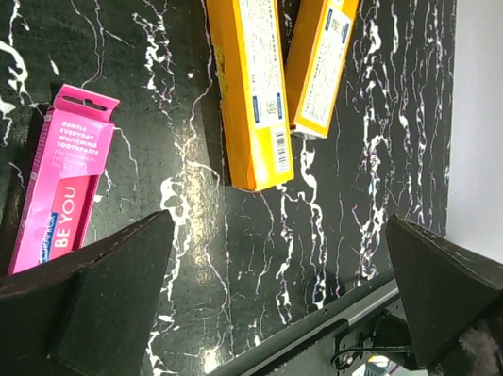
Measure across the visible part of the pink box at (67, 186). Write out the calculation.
Real size ≈ 4.3 cm
Endpoints: (31, 177), (95, 193)
Size in pixels = √((95 − 31)² + (193 − 177)²) = 66 px
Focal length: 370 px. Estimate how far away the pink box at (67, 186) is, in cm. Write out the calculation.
Depth = focal length × real size ÷ size in pixels = 370 × 4.3 ÷ 66 = 24.1 cm
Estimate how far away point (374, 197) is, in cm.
53.7
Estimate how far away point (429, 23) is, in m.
0.594
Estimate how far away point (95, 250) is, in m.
0.099
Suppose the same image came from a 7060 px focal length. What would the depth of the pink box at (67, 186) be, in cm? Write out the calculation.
Depth = focal length × real size ÷ size in pixels = 7060 × 4.3 ÷ 66 = 460.0 cm
